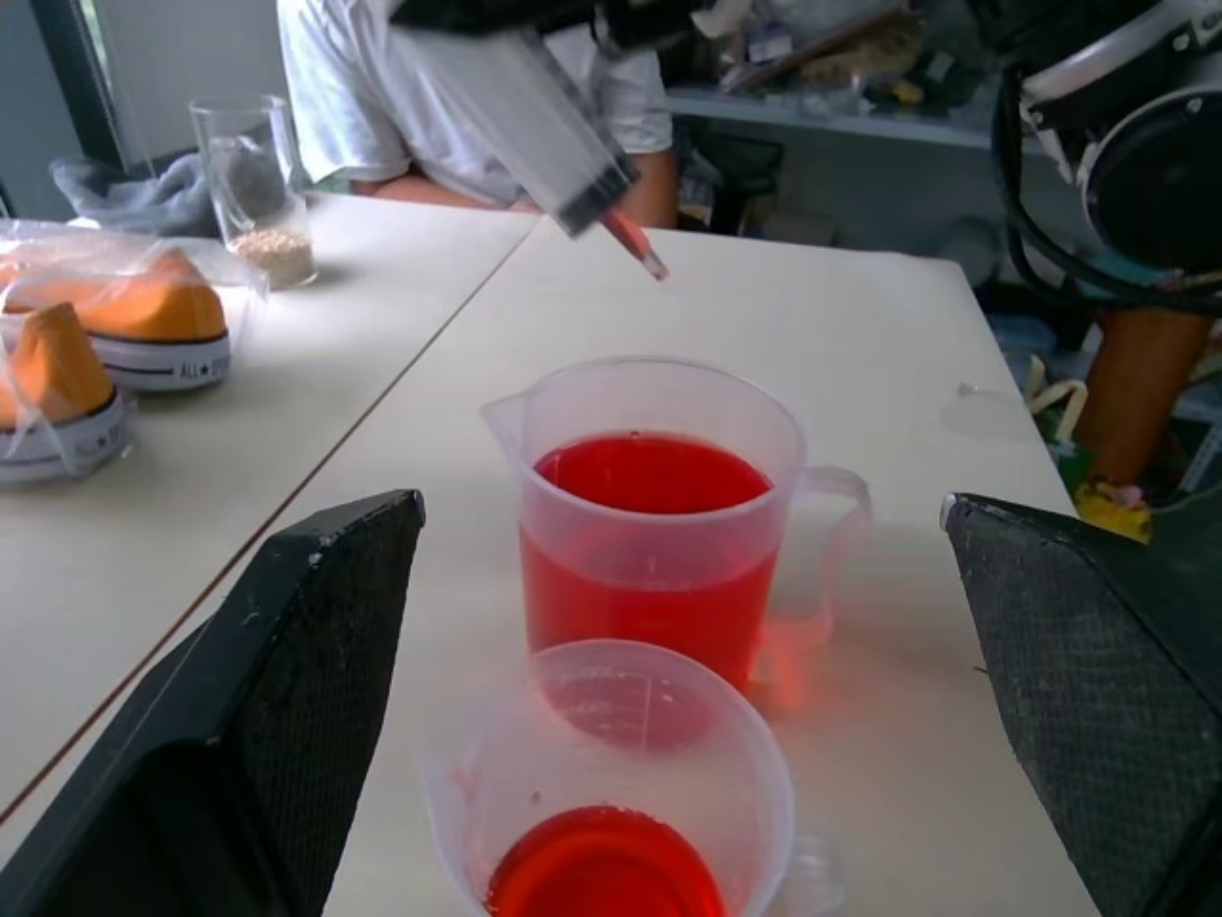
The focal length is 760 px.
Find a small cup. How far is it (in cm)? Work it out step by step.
Location: (249, 144)
Edge pixels: (213, 198), (294, 185)
Size in pixels = √((294 - 213)² + (198 - 185)²) = 82 px
Real size ≈ 5.6 cm
Depth = focal length · real size / size in pixels = 760 · 5.6 / 82 = 51.9 cm
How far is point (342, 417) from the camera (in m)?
0.417
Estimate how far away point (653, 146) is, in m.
1.051
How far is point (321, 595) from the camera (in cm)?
7.0
